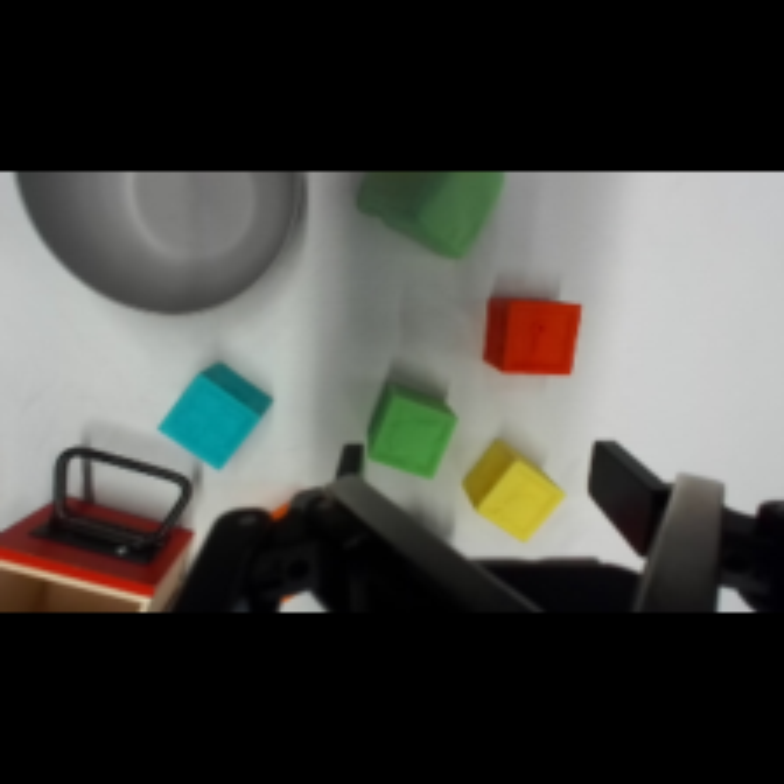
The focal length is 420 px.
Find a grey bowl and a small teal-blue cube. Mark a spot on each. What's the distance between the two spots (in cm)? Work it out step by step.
Grey bowl: pixel (166, 236), depth ≈ 33.4 cm
Small teal-blue cube: pixel (215, 414), depth ≈ 32.1 cm
Gap in the image plane ≈ 14.7 cm
Depth gap = 33.4 - 32.1 = 1.3 cm
Distance = √(gap in the image plane² + depth gap²) = √(14.7² + 1.3²) = 14.8 cm
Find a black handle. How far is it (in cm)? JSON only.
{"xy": [110, 498], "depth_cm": 38.1}
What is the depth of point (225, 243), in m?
0.34
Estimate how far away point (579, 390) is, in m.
0.40
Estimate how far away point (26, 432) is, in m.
0.36
